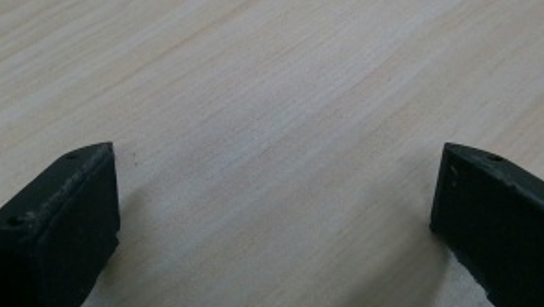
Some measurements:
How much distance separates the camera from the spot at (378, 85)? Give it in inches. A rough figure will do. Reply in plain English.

In camera coordinates, the spot at (378, 85) has a depth of 5 in.

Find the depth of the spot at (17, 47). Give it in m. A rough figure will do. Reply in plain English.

The distance between the lens and the spot at (17, 47) is 0.12 m.

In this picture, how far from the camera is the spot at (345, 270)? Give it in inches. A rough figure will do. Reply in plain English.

Measured from the camera, the spot at (345, 270) is 4 in away.

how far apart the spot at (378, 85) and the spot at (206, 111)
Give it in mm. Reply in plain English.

The vector from the spot at (378, 85) to the spot at (206, 111) has a length of 53 mm.

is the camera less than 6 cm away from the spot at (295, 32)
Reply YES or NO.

NO

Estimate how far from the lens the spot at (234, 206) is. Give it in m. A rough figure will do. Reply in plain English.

Looking through the camera, the spot at (234, 206) is about 0.11 m away.

